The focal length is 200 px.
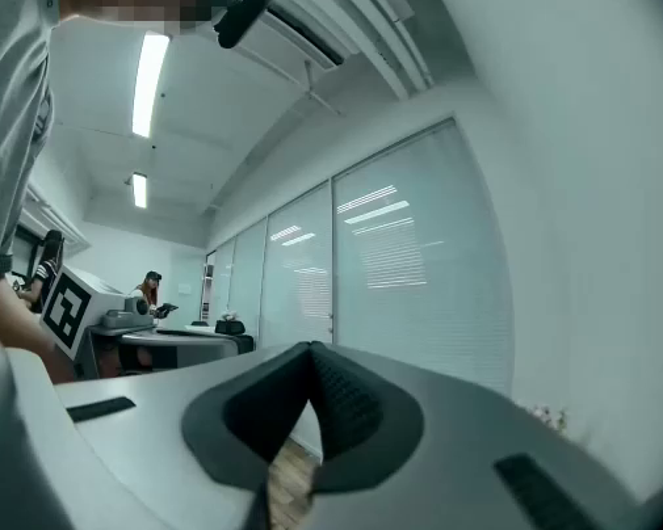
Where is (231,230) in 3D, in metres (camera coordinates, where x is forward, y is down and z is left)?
(3.083, -0.579, 1.692)

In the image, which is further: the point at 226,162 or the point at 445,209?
the point at 226,162

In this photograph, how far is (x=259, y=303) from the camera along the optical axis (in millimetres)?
2157

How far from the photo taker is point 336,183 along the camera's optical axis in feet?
5.30

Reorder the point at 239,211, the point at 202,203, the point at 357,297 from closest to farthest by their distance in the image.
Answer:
the point at 357,297
the point at 239,211
the point at 202,203

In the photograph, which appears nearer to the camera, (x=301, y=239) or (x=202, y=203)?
(x=301, y=239)

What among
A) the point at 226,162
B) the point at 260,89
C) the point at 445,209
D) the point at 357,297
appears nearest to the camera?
the point at 445,209

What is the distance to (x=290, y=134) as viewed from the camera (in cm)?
225.8

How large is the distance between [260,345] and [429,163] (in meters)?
2.25

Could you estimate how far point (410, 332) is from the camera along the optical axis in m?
1.07

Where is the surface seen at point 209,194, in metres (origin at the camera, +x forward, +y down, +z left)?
(3.308, -1.361, 2.381)

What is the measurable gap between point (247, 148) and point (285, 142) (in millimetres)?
579

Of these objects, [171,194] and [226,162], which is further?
[171,194]

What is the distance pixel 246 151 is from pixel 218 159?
0.50 metres

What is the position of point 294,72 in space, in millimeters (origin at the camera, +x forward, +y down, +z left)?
(1383, -1831, 303)

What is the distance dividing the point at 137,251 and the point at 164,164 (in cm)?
197.3

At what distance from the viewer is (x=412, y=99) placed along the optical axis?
1.16m

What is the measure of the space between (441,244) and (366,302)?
567 mm

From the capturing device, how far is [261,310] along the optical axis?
209.8 centimetres

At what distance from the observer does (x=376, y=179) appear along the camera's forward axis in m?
1.36

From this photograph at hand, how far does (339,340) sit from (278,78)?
245.9cm

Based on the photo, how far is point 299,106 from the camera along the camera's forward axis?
1900 mm

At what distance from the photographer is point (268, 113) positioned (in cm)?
186.4
